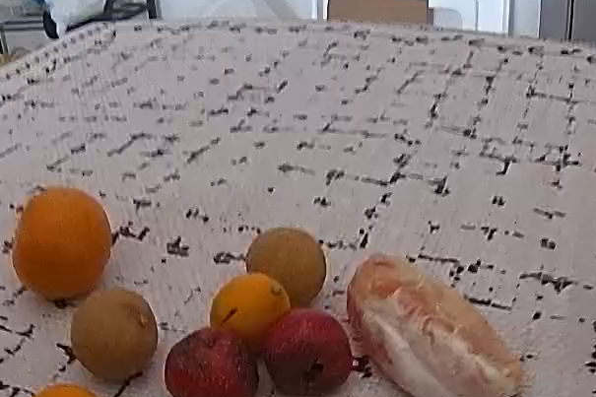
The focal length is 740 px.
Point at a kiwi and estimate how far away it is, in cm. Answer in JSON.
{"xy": [111, 322], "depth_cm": 20.3}
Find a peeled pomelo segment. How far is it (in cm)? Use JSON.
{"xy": [418, 331], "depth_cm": 19.2}
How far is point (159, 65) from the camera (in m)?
0.448
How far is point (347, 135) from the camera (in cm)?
32.5
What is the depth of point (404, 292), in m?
0.203
